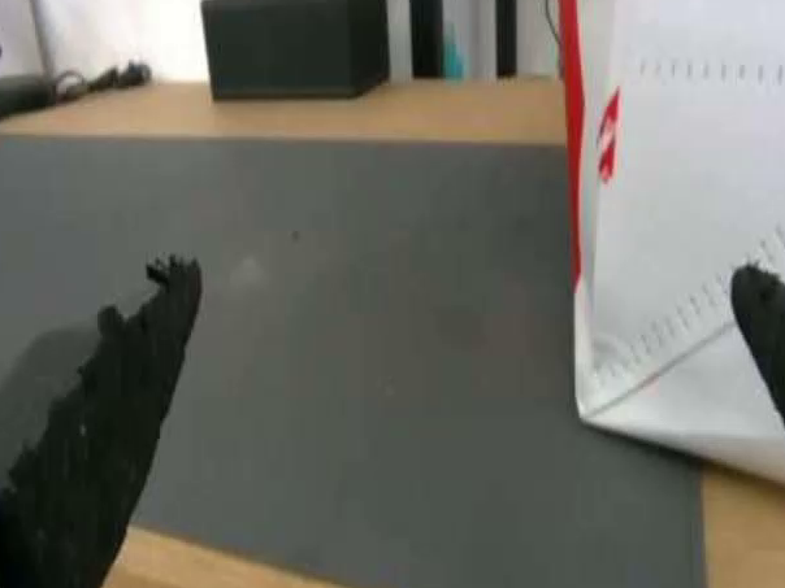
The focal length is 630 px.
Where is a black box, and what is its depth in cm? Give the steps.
Location: (286, 40)
Opposite edges: (207, 50), (387, 37)
Span in pixels = sqrt((387 - 207)^2 + (50 - 37)^2) = 180 px
True span ≈ 22.9 cm
Depth = focal length * true span / span in pixels = 630 * 22.9 / 180 = 80.2 cm
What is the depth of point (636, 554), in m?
0.194
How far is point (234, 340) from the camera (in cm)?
32.8
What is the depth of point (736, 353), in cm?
20.7
